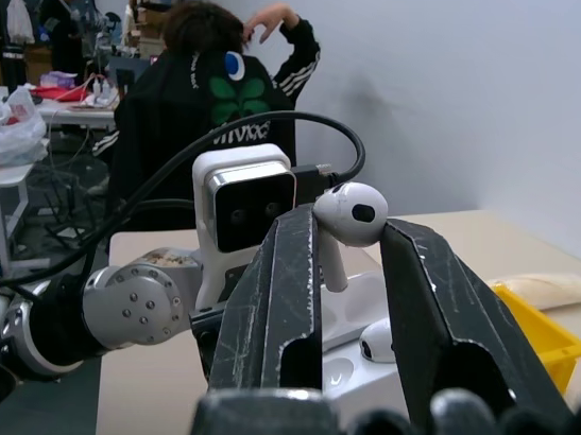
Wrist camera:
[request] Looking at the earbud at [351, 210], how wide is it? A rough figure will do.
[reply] 17mm
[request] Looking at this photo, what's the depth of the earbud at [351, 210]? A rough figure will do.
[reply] 99mm
